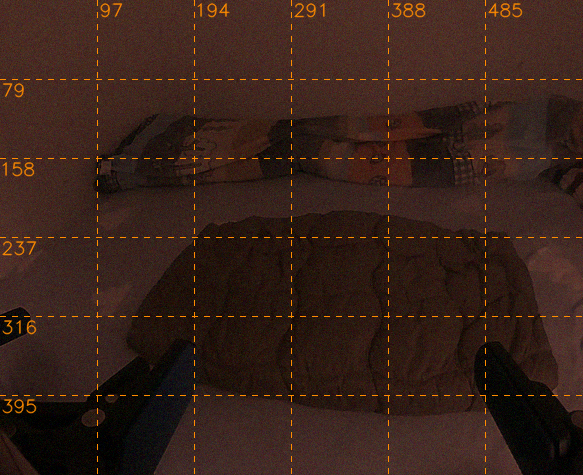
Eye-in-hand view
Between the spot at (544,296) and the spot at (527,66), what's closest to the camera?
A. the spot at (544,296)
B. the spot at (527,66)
A
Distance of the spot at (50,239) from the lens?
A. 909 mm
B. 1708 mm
A
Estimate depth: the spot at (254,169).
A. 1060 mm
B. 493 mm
A
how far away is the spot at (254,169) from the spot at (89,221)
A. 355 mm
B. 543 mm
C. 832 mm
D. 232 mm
B
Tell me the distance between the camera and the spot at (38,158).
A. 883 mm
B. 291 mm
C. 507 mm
A
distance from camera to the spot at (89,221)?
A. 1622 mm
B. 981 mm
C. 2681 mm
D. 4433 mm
B
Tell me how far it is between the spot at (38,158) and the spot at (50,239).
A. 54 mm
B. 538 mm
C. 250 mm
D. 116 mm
C
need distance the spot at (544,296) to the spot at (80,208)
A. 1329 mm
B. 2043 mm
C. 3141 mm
A
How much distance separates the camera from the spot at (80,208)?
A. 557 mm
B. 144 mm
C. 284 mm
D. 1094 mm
D
